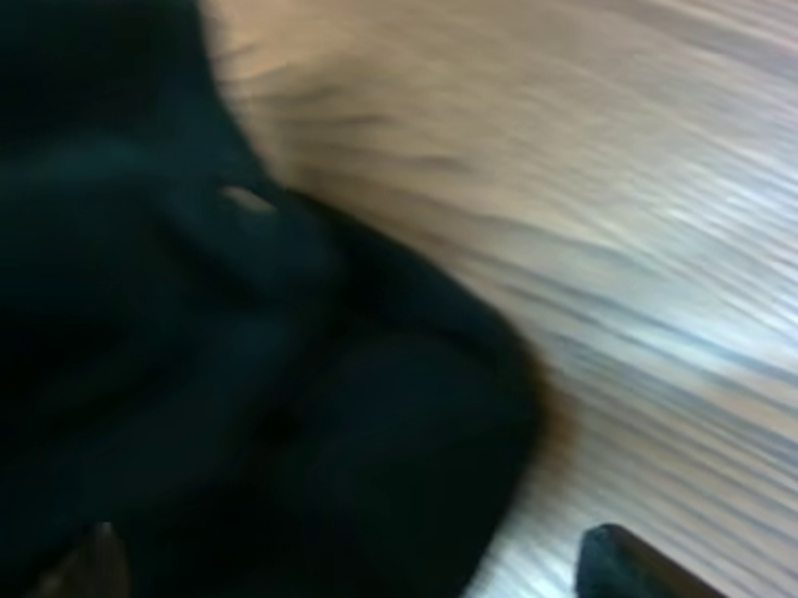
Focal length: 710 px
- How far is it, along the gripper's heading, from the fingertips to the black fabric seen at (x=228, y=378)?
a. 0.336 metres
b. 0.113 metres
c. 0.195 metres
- c. 0.195 metres
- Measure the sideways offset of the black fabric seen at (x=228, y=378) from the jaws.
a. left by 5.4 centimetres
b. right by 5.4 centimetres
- a. left by 5.4 centimetres
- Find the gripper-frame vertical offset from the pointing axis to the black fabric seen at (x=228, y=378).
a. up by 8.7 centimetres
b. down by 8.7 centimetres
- b. down by 8.7 centimetres
